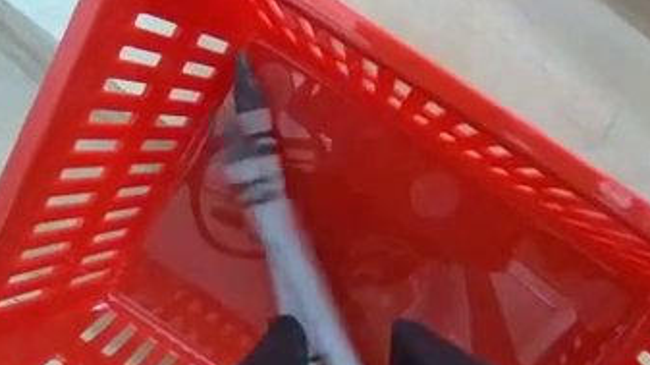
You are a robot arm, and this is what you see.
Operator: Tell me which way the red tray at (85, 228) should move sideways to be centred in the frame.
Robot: right
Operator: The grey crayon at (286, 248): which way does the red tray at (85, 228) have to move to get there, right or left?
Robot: right
